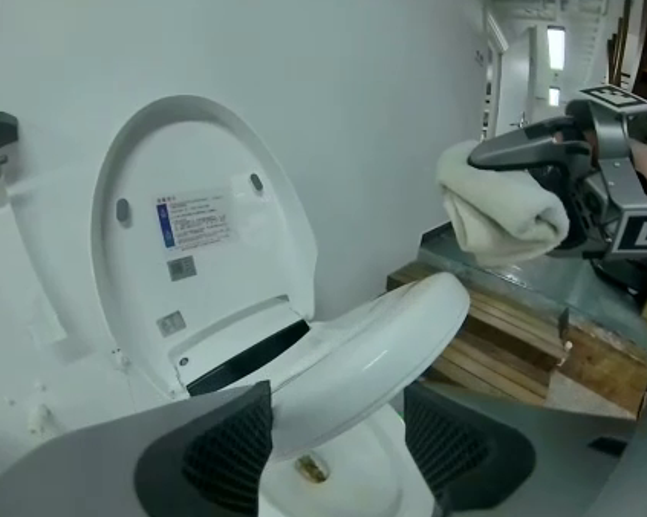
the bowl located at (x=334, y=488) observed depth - 0.438 m.
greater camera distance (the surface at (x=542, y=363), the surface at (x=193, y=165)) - The surface at (x=542, y=363).
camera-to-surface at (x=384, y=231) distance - 1.163 m.
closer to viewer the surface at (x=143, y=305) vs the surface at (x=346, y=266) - The surface at (x=143, y=305).
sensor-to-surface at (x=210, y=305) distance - 0.446 m.
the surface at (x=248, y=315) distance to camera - 0.512 m.
